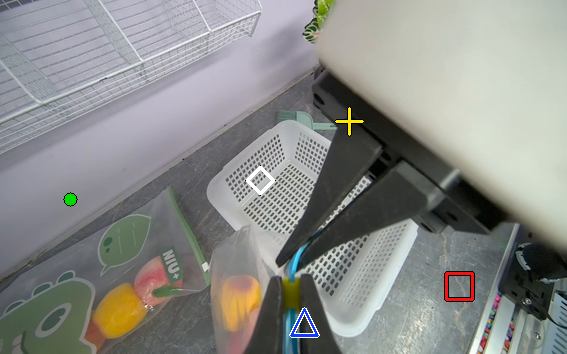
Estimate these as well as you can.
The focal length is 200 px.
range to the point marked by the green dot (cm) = 45.6
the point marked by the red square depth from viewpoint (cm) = 38.9
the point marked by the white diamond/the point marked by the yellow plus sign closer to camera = point marked by the yellow plus sign
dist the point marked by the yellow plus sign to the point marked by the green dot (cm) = 64.7
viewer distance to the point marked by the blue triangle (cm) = 6.8
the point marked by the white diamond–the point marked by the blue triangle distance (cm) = 43.7
